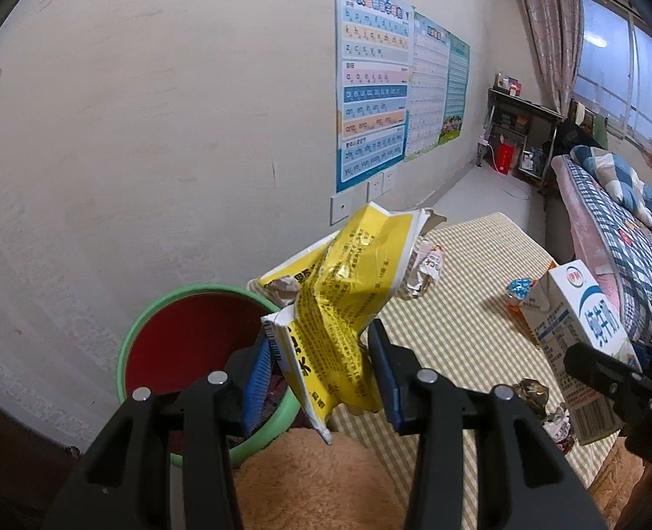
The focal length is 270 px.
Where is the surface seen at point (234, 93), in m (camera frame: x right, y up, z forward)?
(-0.153, 0.287, 0.359)

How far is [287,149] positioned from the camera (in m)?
0.513

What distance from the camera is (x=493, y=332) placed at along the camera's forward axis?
12.47 inches

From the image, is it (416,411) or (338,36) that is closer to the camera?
(416,411)

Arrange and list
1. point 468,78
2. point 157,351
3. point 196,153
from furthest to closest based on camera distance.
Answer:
1. point 468,78
2. point 196,153
3. point 157,351

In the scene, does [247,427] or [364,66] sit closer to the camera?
[247,427]

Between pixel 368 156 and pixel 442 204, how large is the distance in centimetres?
92.0

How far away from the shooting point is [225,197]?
45.9 centimetres

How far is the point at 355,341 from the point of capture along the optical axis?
10.4cm

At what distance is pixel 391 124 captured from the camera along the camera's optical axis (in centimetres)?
75.4

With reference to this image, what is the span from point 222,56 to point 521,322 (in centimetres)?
62.9

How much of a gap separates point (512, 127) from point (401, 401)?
2.749m

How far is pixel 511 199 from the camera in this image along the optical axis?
62.51 inches

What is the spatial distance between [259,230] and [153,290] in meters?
0.260

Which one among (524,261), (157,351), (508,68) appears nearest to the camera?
(157,351)

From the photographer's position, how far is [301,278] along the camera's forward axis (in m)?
0.113

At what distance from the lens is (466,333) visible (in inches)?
12.64

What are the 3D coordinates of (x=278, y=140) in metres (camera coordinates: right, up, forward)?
(-0.095, 0.247, 0.481)

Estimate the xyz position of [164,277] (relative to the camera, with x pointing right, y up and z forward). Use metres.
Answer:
(-0.300, -0.024, 0.429)

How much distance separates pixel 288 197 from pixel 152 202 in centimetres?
30.6

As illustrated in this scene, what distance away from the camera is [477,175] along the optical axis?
184.9 cm

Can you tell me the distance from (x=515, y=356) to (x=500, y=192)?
1865 millimetres

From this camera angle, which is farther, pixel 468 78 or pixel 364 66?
pixel 468 78
